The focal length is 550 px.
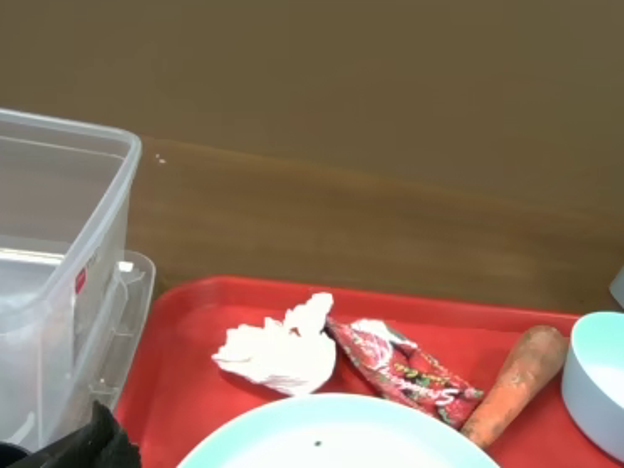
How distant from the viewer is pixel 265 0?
1.760 ft

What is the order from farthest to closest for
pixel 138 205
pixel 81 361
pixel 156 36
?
pixel 156 36
pixel 138 205
pixel 81 361

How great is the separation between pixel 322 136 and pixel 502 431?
1.266 feet

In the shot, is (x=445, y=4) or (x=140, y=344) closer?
(x=140, y=344)

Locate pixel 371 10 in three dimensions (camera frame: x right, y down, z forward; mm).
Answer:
(60, -218, 537)

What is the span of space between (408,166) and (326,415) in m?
0.383

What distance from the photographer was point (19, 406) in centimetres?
23.2

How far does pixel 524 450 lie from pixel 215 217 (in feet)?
1.035

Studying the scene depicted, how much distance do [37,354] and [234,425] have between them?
10.1cm

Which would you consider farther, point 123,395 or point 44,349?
point 123,395

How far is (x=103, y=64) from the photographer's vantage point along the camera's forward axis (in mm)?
572

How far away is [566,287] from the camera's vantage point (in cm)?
49.5

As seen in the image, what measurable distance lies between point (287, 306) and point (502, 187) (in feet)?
1.184

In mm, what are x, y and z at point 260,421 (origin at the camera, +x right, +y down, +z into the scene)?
(-26, 99, 289)

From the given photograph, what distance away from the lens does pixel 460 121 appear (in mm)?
595

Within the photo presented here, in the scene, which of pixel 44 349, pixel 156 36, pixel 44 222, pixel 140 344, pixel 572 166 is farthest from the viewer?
pixel 572 166

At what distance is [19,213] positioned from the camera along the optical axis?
1.252ft

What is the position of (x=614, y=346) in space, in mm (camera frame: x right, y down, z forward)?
(228, 85, 378)

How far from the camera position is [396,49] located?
0.556 m

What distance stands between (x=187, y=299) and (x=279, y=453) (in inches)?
5.21

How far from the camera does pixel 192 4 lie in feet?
1.771

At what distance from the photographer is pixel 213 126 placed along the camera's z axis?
60.4 cm

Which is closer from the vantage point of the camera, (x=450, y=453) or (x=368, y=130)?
(x=450, y=453)
